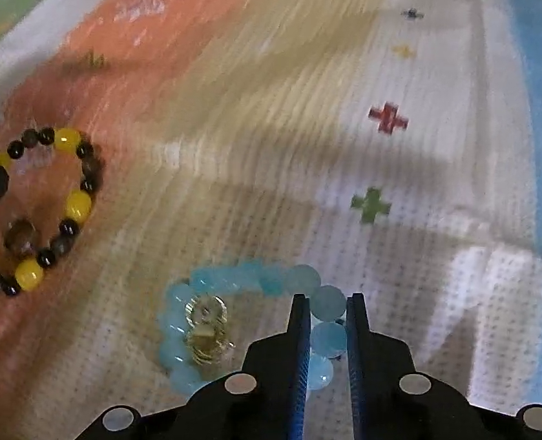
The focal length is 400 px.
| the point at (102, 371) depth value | 5.5 inches |
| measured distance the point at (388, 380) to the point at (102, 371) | 4.5 inches |
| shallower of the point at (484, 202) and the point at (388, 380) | the point at (388, 380) |
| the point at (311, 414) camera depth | 5.1 inches |
